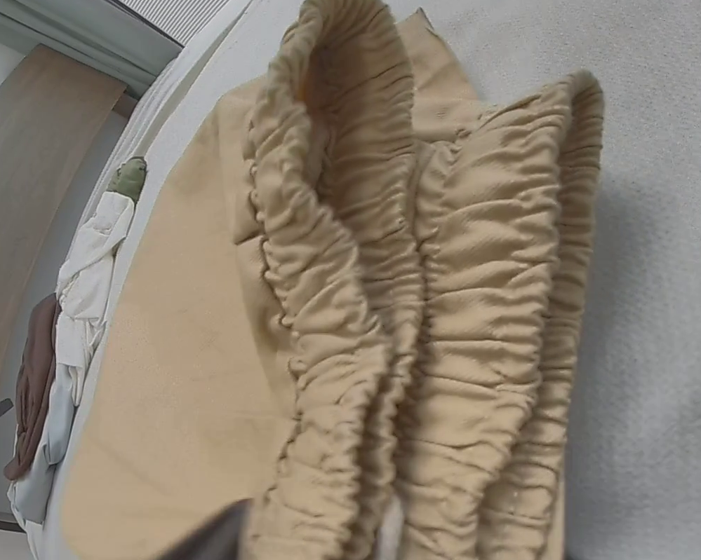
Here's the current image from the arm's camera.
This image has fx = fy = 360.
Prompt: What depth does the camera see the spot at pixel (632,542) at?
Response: 1.9 inches

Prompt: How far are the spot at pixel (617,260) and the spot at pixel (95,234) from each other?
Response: 21.2 inches

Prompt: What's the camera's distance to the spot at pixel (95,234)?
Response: 16.9 inches

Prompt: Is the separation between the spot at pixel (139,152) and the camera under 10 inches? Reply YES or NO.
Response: NO

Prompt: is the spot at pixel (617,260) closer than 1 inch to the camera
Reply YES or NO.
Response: NO

